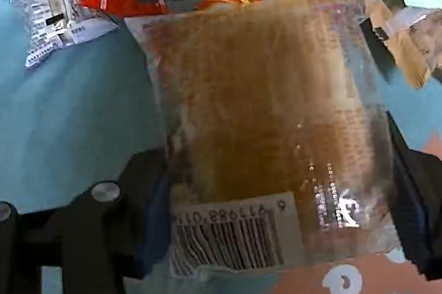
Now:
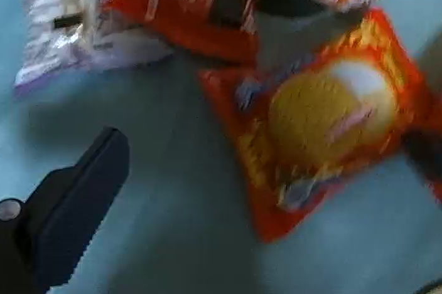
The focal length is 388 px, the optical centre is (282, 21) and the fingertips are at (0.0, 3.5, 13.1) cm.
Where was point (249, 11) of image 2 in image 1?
out of view
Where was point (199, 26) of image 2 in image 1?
[131, 6]
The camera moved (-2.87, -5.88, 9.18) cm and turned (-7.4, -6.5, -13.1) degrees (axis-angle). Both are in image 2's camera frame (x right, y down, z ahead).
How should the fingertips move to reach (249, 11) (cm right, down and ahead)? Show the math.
Match in image 1: out of view, so can't triangulate
Estimated depth ≈ 14.7 cm
Right of the camera = (x − centre x) × depth ÷ focal length = (249 − 282) × 14.7 ÷ 388 = -1.3 cm
Down from the camera = (y − centre y) × depth ÷ focal length = (11 − 21) × 14.7 ÷ 388 = -0.4 cm
From the fingertips = (right, down, depth) − fingertips = (-1.3, -0.4, 14.7) − (0.0, 3.5, 13.1) = (-1.3, -3.9, 1.6) cm
Is that point where the fingertips would close? no
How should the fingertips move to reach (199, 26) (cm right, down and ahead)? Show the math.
Match in image 1: (131, 6)
Lens distortion: small
Corrected for the turn = (131, 6) rotated by (7.4, 6.5, 13.1) degrees = (190, -71)
Parallax in y = -71 − 26 = -97 px
Pixels from centre = -71 − 21 = -92 px
Depth = (focal length × move down − pixels from centre × move ahead) ÷ parallax = (388 × (-5.88) − (-92) × 9.18) ÷ (-97) = (-2281.44 − (-844.56)) ÷ (-97) = -1436.88 ÷ (-97) = 14.8 cm
Right of the camera = (x − centre x) × depth ÷ focal length = (199 − 282) × 14.8 ÷ 388 = -3.2 cm
Down from the camera = (y − centre y) × depth ÷ focal length = (26 − 21) × 14.8 ÷ 388 = 0.2 cm
From the fingertips = (right, down, depth) − fingertips = (-3.2, 0.2, 14.8) − (0.0, 3.5, 13.1) = (-3.2, -3.3, 1.7) cm
Is that point where the fingertips would close? no
